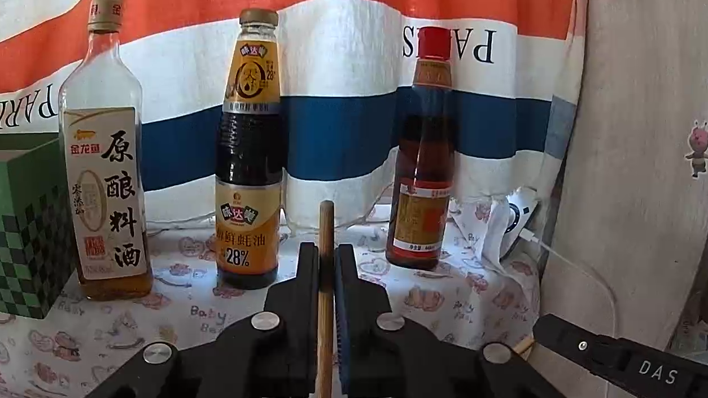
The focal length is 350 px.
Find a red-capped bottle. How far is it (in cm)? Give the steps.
Position in the image: (424, 165)
Opposite edges: (398, 144), (454, 150)
Size in the image = √((454 − 398)² + (150 − 144)²) = 56 px
Actual size ≈ 6.0 cm
Distance from the camera = focal length × actual size ÷ size in the image = 350 × 6.0 ÷ 56 = 37.5 cm
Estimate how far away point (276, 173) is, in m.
0.288
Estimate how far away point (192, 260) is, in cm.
33.6
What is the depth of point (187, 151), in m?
0.301
